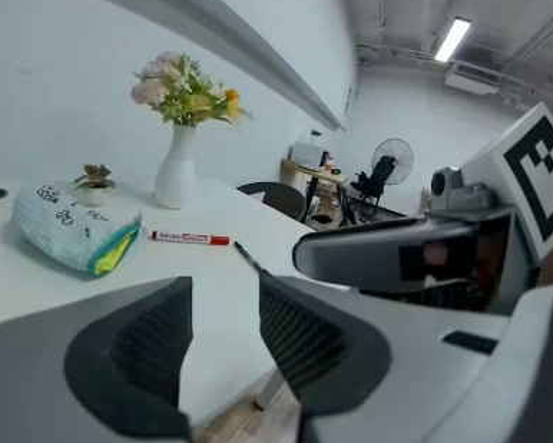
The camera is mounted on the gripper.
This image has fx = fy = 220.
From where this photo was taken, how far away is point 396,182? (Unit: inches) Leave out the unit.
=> 163.0
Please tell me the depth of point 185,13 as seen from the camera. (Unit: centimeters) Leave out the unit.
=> 56.0
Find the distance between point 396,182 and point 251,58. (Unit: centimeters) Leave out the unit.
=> 398.6
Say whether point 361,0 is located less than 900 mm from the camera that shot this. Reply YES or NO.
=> NO.
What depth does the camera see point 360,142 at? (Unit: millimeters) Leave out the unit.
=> 4397
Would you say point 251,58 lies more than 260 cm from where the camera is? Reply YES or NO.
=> NO.
